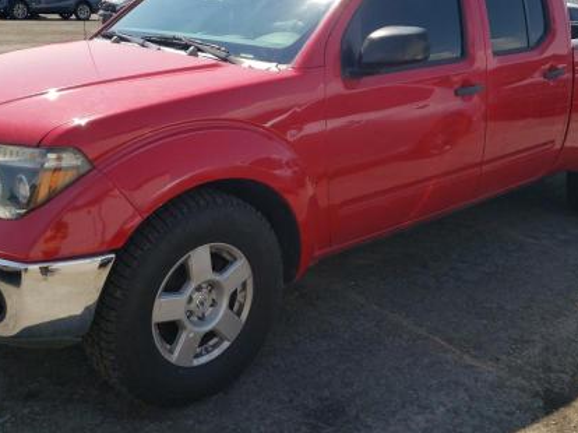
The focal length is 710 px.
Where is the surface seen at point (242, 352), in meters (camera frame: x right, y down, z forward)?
(-0.20, 0.57, 3.04)

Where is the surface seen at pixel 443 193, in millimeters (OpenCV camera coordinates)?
(845, -128, 3923)

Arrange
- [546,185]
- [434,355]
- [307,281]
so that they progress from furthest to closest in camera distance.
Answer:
1. [546,185]
2. [307,281]
3. [434,355]

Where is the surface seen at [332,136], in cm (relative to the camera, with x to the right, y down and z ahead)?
(20, -36, 317)

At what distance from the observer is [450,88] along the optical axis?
3692mm

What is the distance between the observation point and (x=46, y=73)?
3.01m

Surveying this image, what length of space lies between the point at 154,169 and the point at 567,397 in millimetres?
2021

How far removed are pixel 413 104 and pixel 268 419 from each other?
65.0 inches

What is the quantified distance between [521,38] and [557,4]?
1.87 ft

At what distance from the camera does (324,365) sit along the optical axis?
330 centimetres

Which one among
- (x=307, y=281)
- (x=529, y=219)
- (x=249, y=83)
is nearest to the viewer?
(x=249, y=83)

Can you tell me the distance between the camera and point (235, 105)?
2.81 m

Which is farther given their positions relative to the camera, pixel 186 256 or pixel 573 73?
pixel 573 73

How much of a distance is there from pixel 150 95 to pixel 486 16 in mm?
2190

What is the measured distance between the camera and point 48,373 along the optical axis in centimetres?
311

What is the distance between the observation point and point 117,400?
2.96 meters

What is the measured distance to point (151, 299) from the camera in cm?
262

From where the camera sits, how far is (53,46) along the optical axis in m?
3.72

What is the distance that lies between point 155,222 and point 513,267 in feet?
8.97

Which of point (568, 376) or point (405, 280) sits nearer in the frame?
point (568, 376)

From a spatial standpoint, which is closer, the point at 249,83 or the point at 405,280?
the point at 249,83

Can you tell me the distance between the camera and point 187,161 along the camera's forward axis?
261cm

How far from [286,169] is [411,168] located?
89cm
